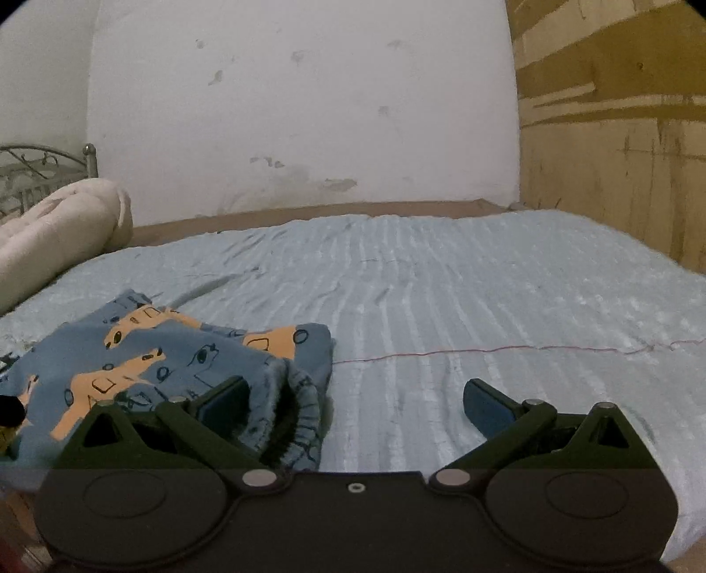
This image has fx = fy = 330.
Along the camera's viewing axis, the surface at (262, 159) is 54.0 in out.
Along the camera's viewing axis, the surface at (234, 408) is 4.6 in out.
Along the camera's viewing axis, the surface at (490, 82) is 44.3 in out.
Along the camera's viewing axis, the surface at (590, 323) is 8.6 in out.
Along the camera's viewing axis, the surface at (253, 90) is 48.4 in out.
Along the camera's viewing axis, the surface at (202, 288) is 13.7 in out.
